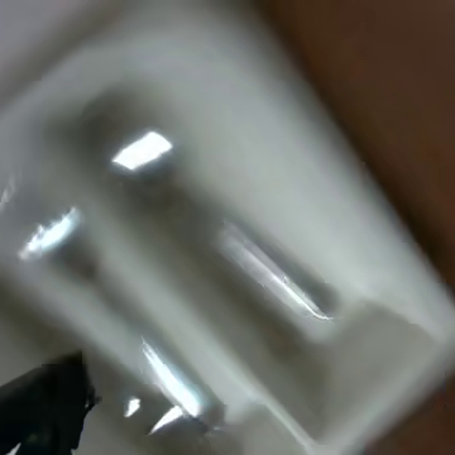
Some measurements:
### How far is the fingertip position from the container at (x=260, y=215) in cm? Don't use digits.
Eighteen centimetres

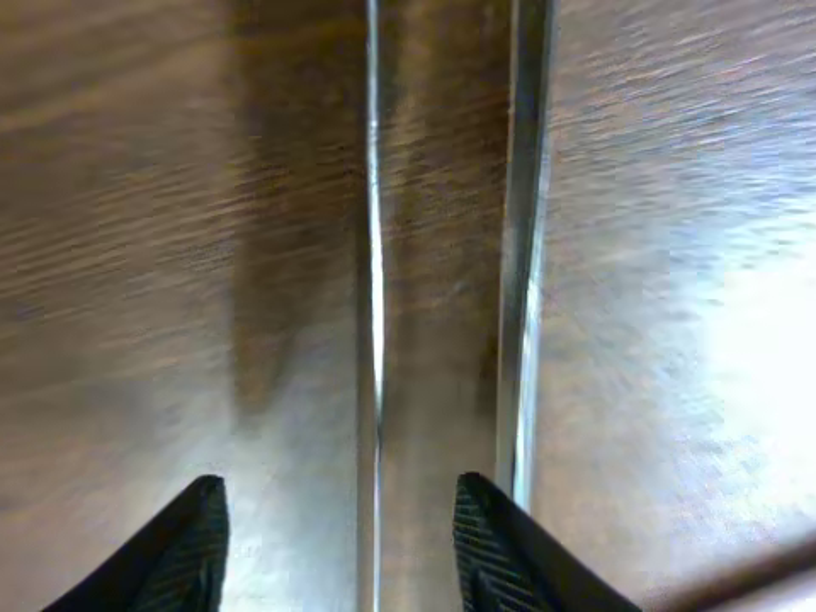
### How far is the fingertip position from the thin metal utensil at (x=373, y=255) in cm? Don't use digits.
Four centimetres

